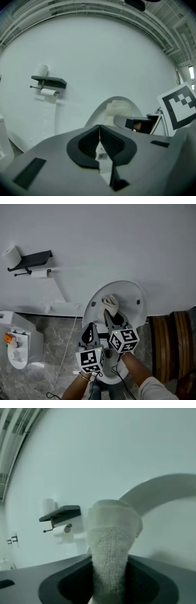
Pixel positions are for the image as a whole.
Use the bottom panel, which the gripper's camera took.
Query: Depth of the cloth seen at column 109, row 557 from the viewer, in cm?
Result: About 7.8 centimetres
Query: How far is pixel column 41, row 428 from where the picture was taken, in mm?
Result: About 912 millimetres
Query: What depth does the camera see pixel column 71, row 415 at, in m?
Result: About 0.573 metres
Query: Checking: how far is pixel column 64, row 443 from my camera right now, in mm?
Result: About 587 millimetres
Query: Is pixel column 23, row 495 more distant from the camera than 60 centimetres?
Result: Yes
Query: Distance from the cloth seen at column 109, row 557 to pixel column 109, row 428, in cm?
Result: About 49.7 centimetres
